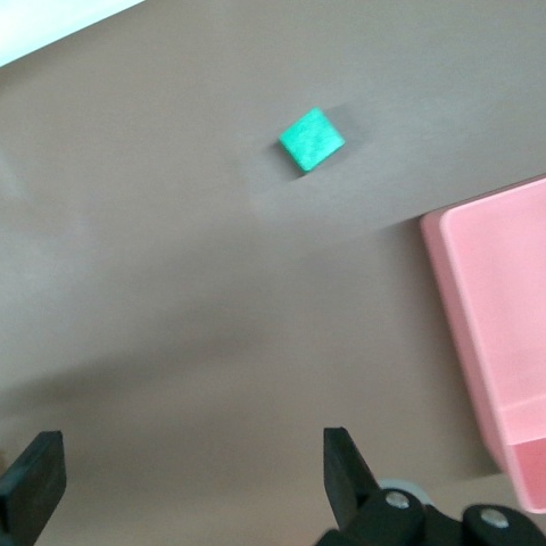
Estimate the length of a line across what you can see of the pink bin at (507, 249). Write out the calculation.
Real size ≈ 31.5 cm
Opposite edges: (503, 190), (503, 469)
Apparent size = 469 - 190 = 279 px
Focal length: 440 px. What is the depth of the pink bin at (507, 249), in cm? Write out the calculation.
Distance from the camera = focal length · real size / apparent size = 440 · 31.5 / 279 = 49.7 cm
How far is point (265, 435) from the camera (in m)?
0.575
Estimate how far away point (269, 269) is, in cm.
53.9
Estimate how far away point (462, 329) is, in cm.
47.8
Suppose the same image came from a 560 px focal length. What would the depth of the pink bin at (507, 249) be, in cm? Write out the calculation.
Distance from the camera = focal length · real size / apparent size = 560 · 31.5 / 279 = 63.2 cm
